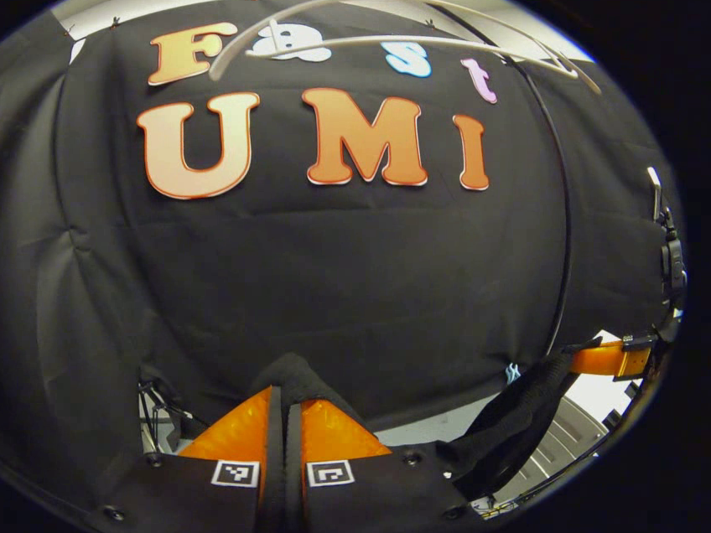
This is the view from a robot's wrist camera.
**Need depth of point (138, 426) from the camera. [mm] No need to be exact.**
448 mm

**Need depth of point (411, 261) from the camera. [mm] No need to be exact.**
754 mm

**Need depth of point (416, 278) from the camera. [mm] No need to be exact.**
774 mm

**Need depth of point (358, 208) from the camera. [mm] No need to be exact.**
670 mm

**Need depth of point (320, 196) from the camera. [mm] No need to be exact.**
631 mm

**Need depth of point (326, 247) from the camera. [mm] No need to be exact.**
673 mm

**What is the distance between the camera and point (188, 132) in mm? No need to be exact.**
485 mm

